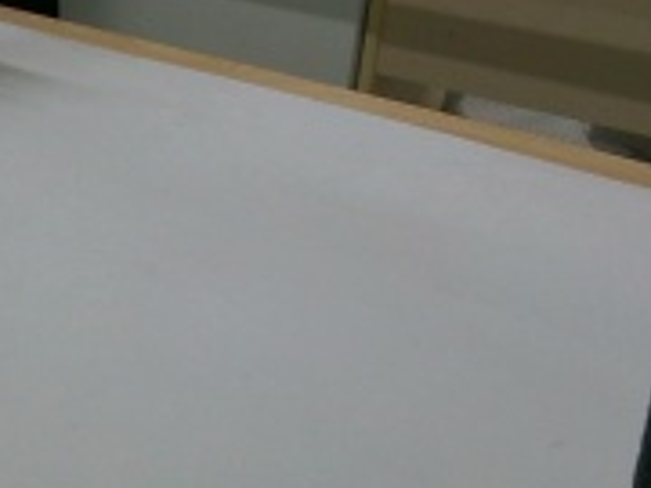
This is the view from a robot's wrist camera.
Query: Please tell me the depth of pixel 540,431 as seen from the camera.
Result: About 247 millimetres.
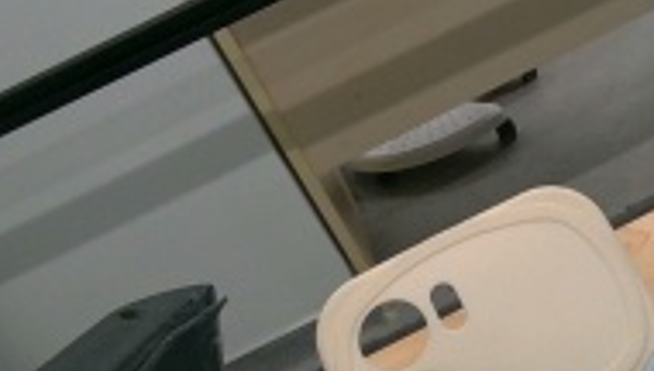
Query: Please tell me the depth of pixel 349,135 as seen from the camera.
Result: About 1388 millimetres.
